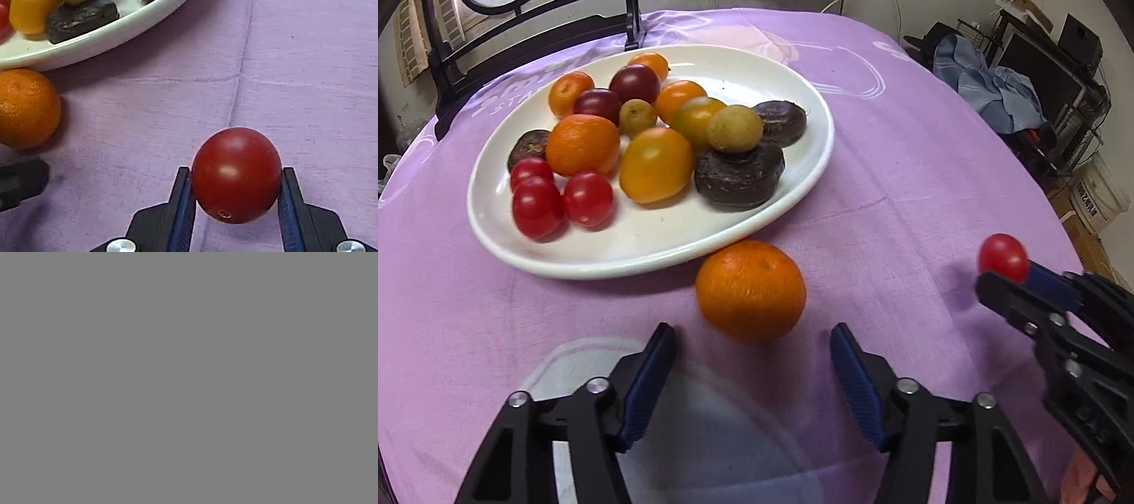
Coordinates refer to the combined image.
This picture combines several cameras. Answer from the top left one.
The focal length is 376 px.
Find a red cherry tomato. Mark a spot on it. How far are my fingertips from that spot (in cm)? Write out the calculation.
Where the fingertips would meet: at (240, 187), depth ≈ 12.9 cm
Red cherry tomato: at (237, 184), depth ≈ 10.5 cm
Ahead = object depth - fingertip depth = 10.5 - 12.9 = -2.4 cm
Right of the fingertips ≈ -0.1 cm
Down from the fingertips ≈ -0.8 cm
Distance = sqrt(ahead^2 + right^2 + down^2) = sqrt((-2.4)^2 + (-0.1)^2 + (-0.8)^2) = 2.5 cm
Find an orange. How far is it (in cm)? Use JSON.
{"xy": [20, 108], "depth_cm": 15.8}
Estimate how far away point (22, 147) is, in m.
0.163
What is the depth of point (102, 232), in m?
0.146
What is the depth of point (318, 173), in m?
0.156
